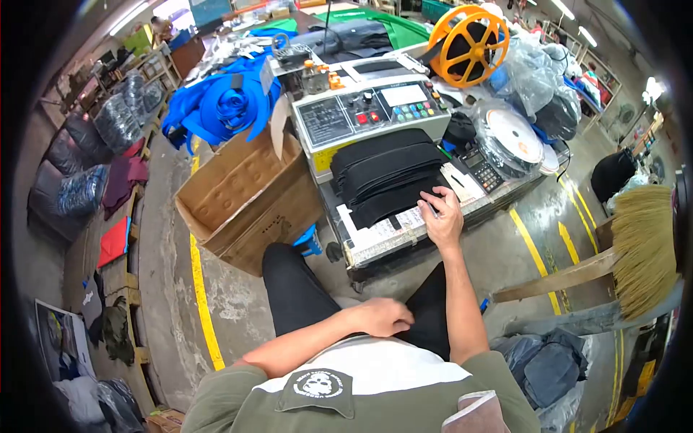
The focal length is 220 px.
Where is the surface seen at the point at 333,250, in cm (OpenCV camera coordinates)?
(-5.2, 8.5, 64.7)

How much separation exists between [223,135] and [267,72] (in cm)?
32.8

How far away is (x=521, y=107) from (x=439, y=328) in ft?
2.796

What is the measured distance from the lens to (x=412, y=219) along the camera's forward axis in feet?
1.720

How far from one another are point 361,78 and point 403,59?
8.08 inches

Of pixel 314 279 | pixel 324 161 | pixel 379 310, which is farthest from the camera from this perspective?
pixel 314 279

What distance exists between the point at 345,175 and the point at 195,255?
1.286m

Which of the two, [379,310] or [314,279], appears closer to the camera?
[379,310]

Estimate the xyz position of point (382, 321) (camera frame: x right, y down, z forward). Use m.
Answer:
(0.061, 0.194, 0.402)

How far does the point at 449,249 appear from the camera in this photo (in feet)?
1.520

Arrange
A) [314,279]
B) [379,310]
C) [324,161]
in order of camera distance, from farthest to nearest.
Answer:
1. [314,279]
2. [324,161]
3. [379,310]

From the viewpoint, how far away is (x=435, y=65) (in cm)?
61.4

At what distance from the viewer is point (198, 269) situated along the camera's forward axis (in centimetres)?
117.7

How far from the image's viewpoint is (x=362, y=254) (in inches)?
19.36

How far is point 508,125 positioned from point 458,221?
47.4 cm

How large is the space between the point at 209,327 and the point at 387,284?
1.097 meters

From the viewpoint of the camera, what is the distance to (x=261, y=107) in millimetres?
624

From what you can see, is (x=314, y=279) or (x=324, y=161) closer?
(x=324, y=161)

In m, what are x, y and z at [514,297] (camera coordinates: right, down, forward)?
(1.020, 0.470, 1.058)

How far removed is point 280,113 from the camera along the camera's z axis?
561 millimetres

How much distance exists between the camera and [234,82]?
1.864ft

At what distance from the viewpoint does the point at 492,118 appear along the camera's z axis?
608 millimetres
